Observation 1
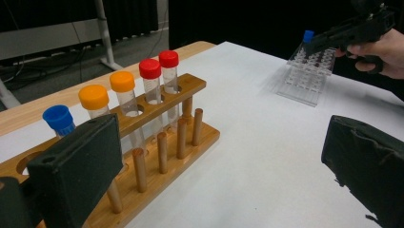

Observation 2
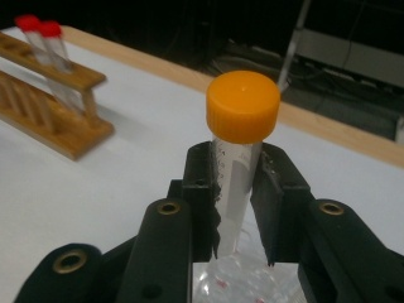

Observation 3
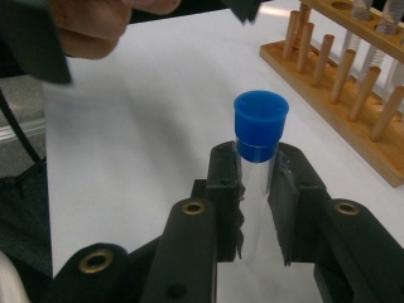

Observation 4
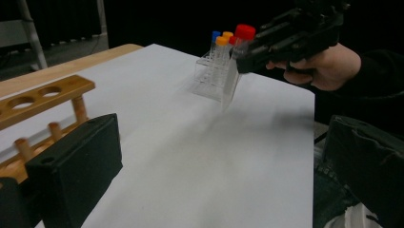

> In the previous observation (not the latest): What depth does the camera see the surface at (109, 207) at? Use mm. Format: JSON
{"result_mm": 228}
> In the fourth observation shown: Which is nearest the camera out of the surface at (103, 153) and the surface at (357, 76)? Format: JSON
{"result": "surface at (103, 153)"}
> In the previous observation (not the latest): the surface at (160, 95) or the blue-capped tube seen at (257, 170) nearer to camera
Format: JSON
{"result": "blue-capped tube seen at (257, 170)"}
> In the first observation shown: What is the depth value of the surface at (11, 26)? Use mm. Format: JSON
{"result_mm": 1437}
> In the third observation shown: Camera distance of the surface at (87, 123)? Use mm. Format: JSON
{"result_mm": 299}
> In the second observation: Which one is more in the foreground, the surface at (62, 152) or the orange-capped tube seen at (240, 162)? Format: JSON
{"result": "orange-capped tube seen at (240, 162)"}
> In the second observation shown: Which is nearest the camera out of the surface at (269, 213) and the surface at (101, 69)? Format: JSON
{"result": "surface at (269, 213)"}
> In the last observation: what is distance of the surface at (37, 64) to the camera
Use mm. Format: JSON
{"result_mm": 1614}
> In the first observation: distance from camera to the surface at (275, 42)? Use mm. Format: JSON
{"result_mm": 1007}
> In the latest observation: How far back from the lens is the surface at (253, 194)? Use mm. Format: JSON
{"result_mm": 259}
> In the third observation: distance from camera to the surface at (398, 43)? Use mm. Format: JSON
{"result_mm": 220}
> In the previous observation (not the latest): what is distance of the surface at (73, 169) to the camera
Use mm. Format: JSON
{"result_mm": 257}
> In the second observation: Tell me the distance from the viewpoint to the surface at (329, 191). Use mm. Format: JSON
{"result_mm": 328}
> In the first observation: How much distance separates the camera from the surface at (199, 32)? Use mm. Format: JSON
{"result_mm": 1479}
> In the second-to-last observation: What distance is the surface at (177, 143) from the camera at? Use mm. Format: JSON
{"result_mm": 272}
